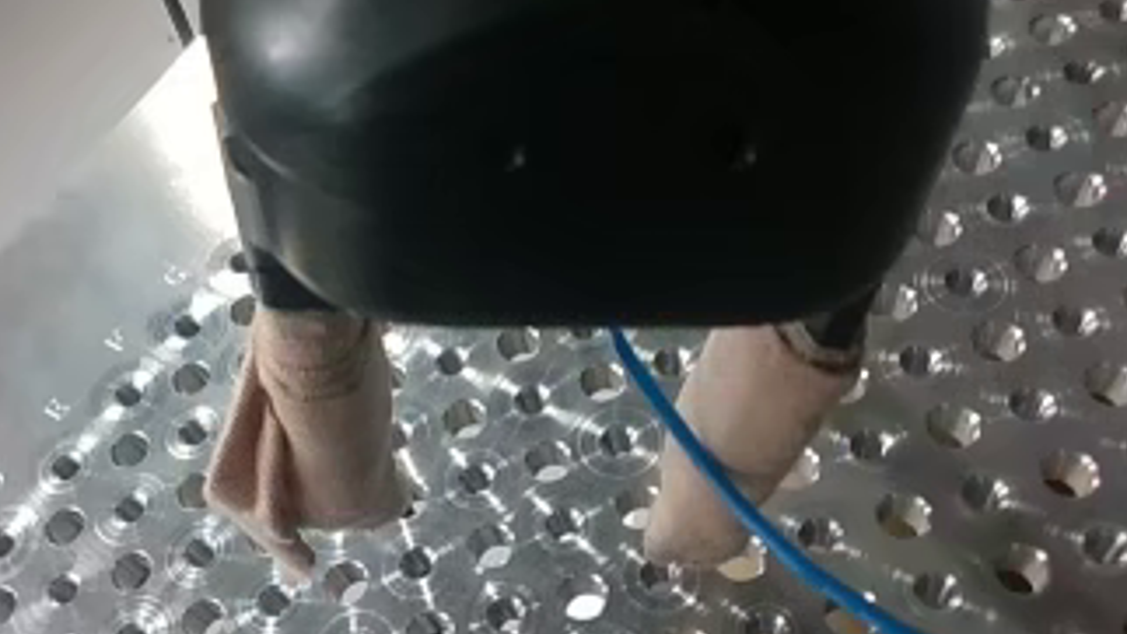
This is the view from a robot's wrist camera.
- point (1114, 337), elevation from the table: 0.0 cm
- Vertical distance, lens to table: 18.0 cm
